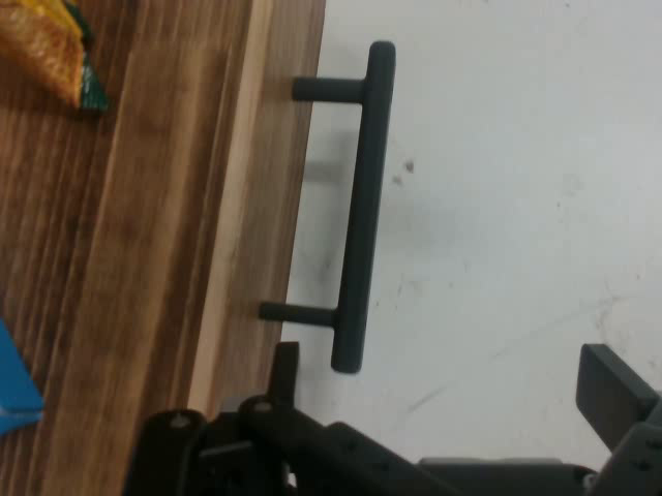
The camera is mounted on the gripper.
Who's farther from the camera here, pixel <175, 354> or pixel <480, 370>?
Answer: pixel <480, 370>
Who's farther from the camera here, pixel <584, 143> or pixel <6, 52>?
Answer: pixel <584, 143>
What's the 3D distance pixel <6, 52> to pixel <55, 293> in centimeters? Digits only.
Answer: 10.7
distance camera pixel <55, 293>
Answer in centimeters. Digits only.
Answer: 27.2
